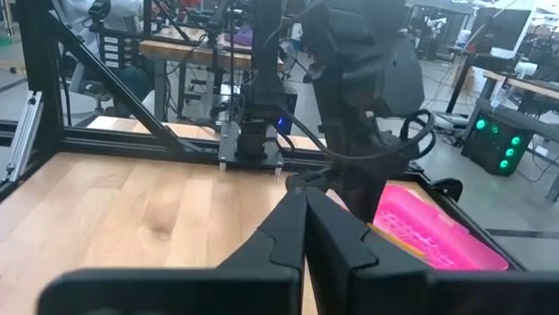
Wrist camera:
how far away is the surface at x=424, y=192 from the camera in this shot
about 65.4 cm
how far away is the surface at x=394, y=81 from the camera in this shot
about 31.8 cm
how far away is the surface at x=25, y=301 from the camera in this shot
about 31.3 cm
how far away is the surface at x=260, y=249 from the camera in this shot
about 6.4 cm
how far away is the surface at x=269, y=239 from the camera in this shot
about 6.9 cm
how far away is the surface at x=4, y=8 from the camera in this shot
about 363.2 cm
